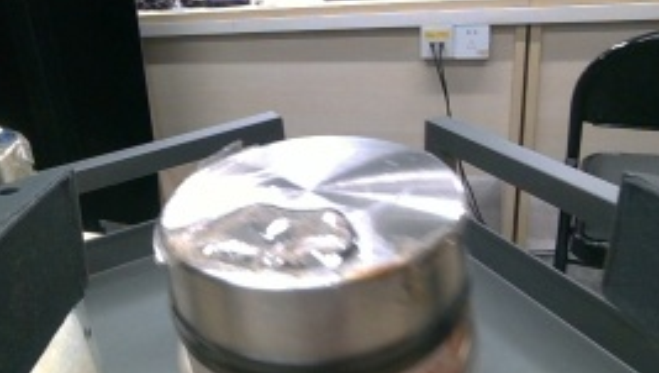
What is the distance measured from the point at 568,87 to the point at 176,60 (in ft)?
3.781

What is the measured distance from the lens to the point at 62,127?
55.88 inches

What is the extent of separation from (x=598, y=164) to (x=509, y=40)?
1.388 ft

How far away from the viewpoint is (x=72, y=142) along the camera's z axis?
4.782ft

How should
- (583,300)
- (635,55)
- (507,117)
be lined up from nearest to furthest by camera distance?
(583,300) < (635,55) < (507,117)

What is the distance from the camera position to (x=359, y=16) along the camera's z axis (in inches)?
58.02

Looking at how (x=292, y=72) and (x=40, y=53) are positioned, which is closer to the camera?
(x=40, y=53)

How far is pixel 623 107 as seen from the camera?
34.80 inches

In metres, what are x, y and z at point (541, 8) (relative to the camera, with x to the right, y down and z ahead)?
(0.540, -0.455, 1.379)

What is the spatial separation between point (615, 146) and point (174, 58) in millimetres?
1277

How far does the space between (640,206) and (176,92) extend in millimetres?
1750

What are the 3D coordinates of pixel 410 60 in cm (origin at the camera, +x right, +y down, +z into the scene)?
(22.7, -35.4, 150.7)

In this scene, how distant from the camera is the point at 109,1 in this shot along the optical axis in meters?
1.354

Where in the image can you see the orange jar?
[317,218]

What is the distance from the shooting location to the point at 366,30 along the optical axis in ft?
4.912

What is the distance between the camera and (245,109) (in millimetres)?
1695

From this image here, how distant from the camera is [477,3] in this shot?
142.0cm

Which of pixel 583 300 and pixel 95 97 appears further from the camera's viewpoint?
pixel 95 97
